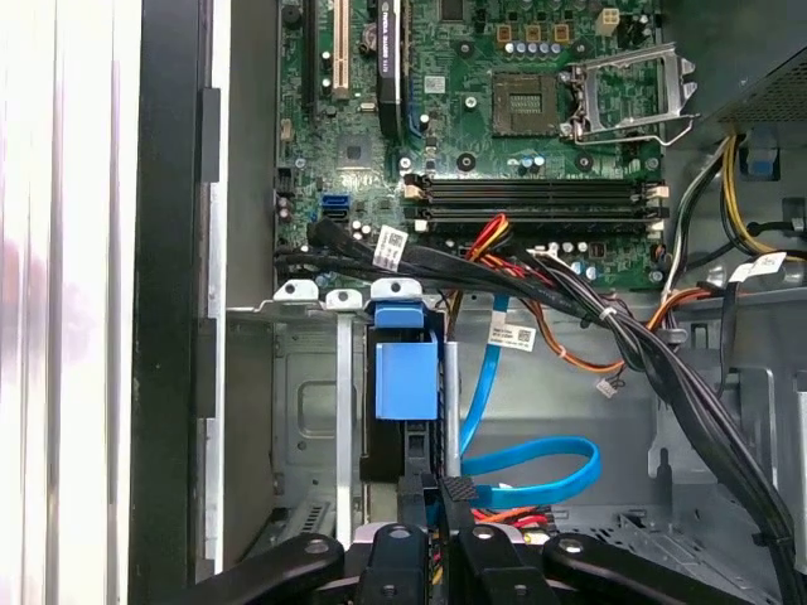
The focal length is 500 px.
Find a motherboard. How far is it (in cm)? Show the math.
Position in the image: (430, 116)
Endpoints: (279, 144), (660, 144)
Span in pixels = 660 - 279 = 381 px
Physical span ≈ 24.1 cm
Depth = focal length × physical span / span in pixels = 500 × 24.1 / 381 = 31.6 cm
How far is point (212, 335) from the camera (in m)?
0.160
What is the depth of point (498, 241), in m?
0.249
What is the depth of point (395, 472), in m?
0.172
